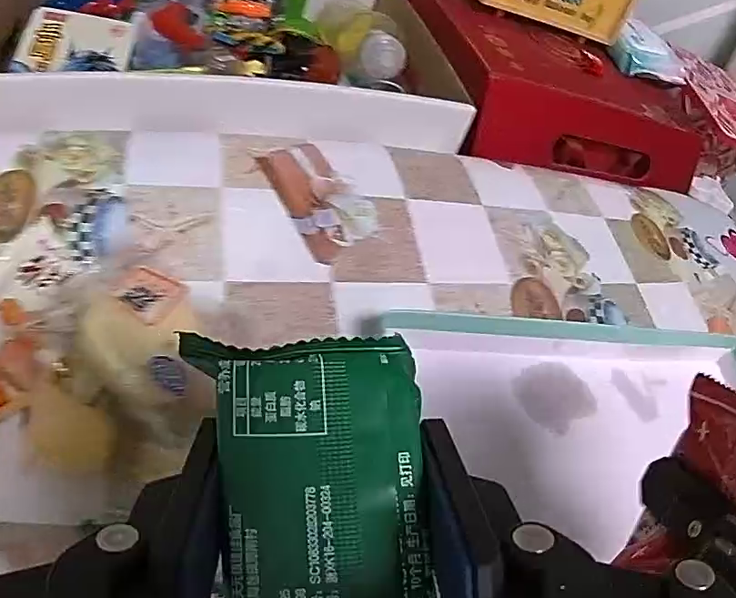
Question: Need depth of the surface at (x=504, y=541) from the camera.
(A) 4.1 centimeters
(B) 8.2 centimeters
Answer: B

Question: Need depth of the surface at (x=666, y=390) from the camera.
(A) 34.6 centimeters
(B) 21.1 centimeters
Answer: A

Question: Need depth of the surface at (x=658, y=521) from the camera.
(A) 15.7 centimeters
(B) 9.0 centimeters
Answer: A

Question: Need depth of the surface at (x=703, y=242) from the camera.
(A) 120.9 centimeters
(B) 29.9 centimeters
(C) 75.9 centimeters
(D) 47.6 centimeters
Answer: D

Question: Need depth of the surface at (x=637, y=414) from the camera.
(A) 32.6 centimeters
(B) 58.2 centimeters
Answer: A

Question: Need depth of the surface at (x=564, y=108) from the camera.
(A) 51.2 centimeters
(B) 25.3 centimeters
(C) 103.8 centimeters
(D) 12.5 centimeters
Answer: A

